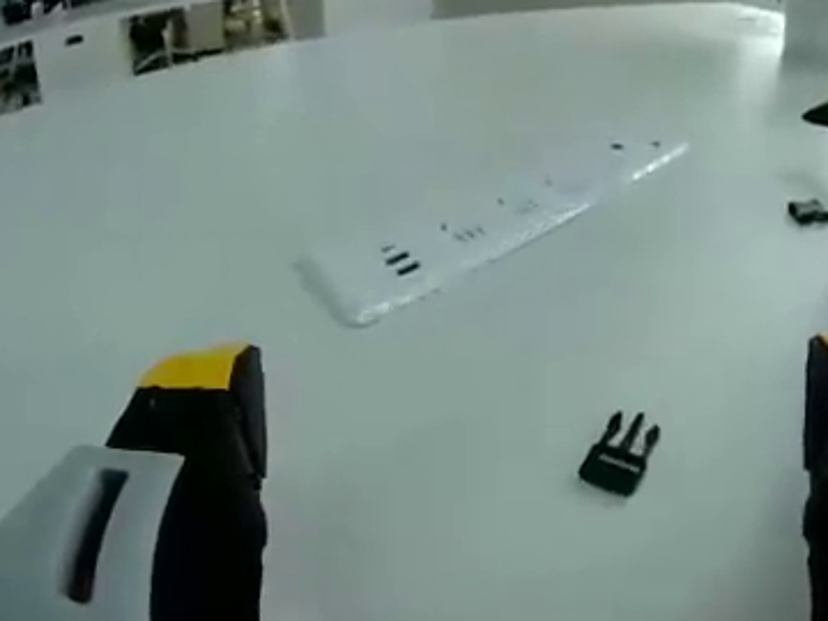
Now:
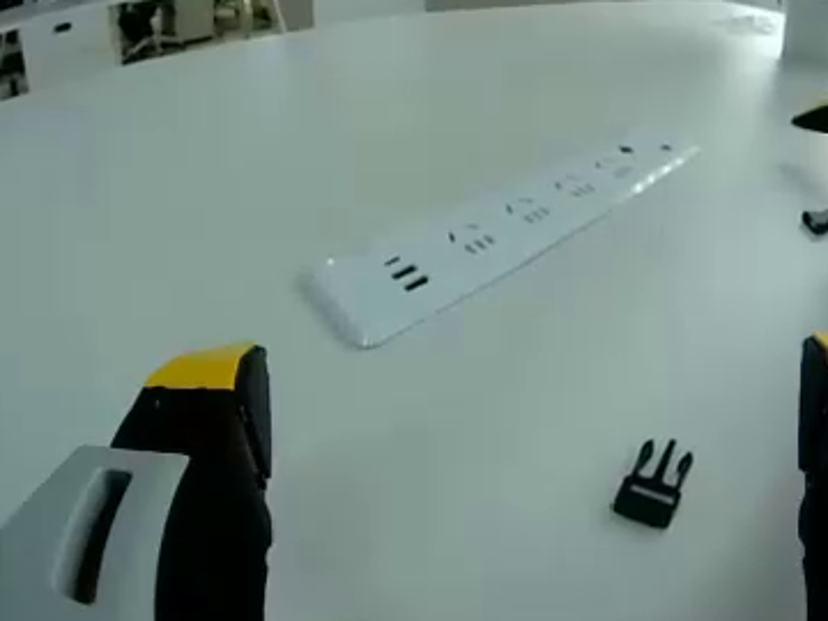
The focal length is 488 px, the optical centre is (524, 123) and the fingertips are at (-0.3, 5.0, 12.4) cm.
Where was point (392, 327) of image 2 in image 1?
[385, 306]
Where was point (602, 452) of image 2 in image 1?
[574, 423]
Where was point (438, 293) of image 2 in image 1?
[429, 277]
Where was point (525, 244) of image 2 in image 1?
[516, 233]
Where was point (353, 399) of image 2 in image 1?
[343, 372]
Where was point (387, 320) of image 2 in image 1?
[381, 301]
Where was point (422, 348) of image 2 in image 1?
[413, 330]
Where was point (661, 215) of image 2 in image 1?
[652, 206]
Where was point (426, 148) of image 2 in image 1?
[424, 147]
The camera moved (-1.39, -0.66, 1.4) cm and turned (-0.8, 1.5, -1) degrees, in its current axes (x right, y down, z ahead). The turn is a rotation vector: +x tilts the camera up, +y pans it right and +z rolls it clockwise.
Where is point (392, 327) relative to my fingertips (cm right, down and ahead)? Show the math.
Match in image 1: (385, 306)
Lens distortion: too large to triangulate
Depth: about 18.4 cm
Right of the camera: about -5.5 cm
Down from the camera: about 8.4 cm
From the fingertips = (right, down, depth) - fingertips = (-5.5, 8.4, 18.4) - (-0.3, 5.0, 12.4) = (-5.2, 3.4, 6.0) cm
If I closed now, would that point be between the fingertips? no
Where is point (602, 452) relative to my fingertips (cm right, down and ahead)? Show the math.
Match in image 1: (574, 423)
Lens distortion: too large to triangulate
Depth: about 13.6 cm
Right of the camera: about 2.6 cm
Down from the camera: about 11.1 cm
From the fingertips = (right, down, depth) - fingertips = (2.6, 11.1, 13.6) - (-0.3, 5.0, 12.4) = (2.9, 6.1, 1.2) cm
If I closed now, would that point be between the fingertips? no
